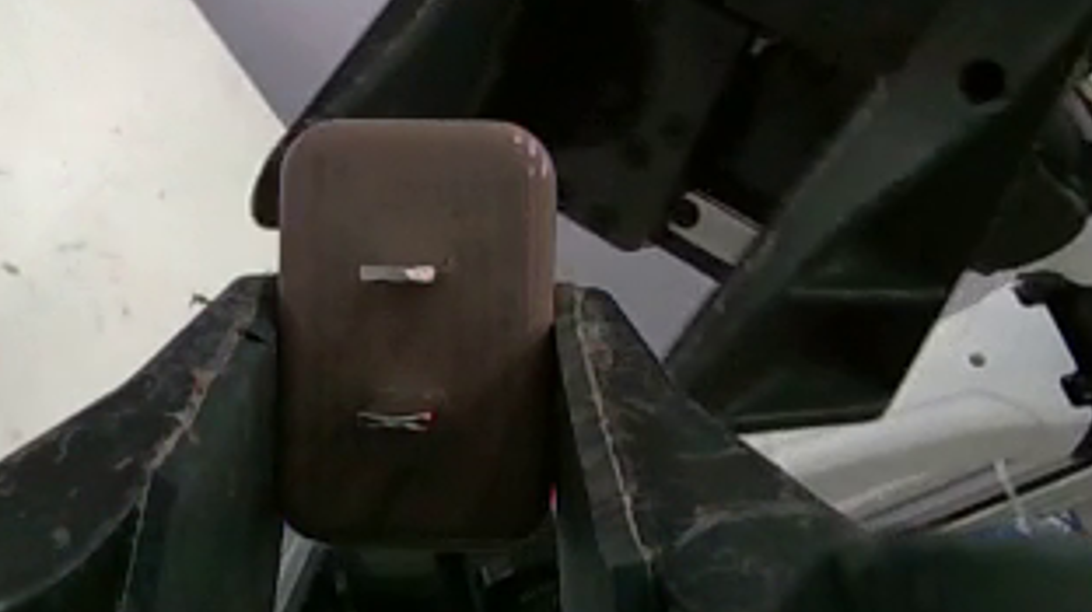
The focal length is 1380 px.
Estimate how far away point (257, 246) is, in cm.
71.9
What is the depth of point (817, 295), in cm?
20.8
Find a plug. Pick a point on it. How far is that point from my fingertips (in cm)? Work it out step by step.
Where the fingertips would meet: pixel (425, 314), depth ≈ 14.9 cm
Plug: pixel (411, 236), depth ≈ 13.2 cm
Ahead = object depth - fingertip depth = 13.2 - 14.9 = -1.7 cm
Right of the fingertips ≈ -0.1 cm
Down from the fingertips ≈ -0.9 cm
Distance = sqrt(ahead^2 + right^2 + down^2) = sqrt((-1.7)^2 + (-0.1)^2 + (-0.9)^2) = 1.9 cm
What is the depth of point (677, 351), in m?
0.19
